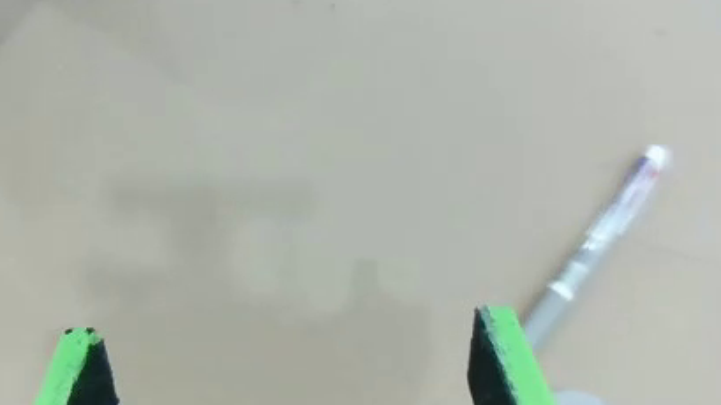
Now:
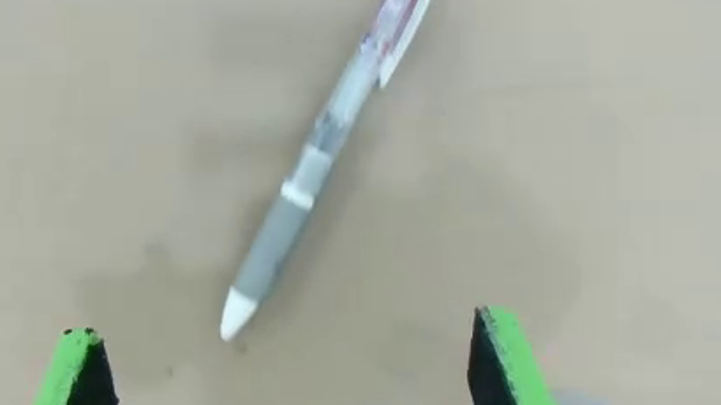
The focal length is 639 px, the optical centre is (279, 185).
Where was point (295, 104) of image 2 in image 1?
[566, 231]
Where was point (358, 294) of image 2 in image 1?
[571, 370]
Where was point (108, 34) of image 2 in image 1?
[464, 145]
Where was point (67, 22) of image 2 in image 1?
[437, 126]
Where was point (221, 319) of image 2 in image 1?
hidden
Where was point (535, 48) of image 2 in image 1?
[689, 229]
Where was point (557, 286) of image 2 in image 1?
[673, 386]
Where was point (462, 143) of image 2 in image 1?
[645, 280]
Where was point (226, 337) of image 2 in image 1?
hidden
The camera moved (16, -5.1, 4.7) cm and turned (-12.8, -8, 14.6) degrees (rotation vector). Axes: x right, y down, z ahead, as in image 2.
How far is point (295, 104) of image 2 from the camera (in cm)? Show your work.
Same point in image 1: (566, 231)
Lens distortion: too large to triangulate
Estimated depth ≈ 20.4 cm
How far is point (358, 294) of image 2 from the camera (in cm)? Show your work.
Same point in image 1: (571, 370)
Lens distortion: too large to triangulate
Estimated depth ≈ 21.2 cm
